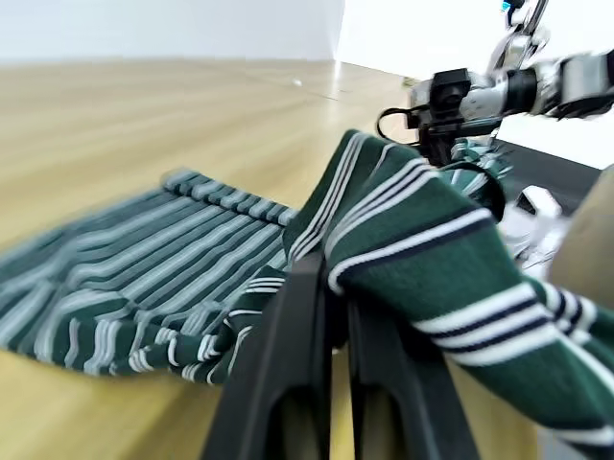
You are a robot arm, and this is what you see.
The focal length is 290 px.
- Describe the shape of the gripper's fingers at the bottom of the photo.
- Long, narrow and straight-sided
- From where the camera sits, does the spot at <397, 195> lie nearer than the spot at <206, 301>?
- yes
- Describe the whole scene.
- A dark two-fingered gripper holds up part of a green fabric item with white and navy stripes, while more of the fabric lies on a light wood-coloured surface. Another robot arm is visible at the upper right, with green fabric below it. The background is pale and blurry.
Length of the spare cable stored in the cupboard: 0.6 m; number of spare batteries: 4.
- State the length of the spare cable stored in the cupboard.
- The spare cable is 0.6 m long.
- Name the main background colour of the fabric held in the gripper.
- The fabric is mainly dark green.
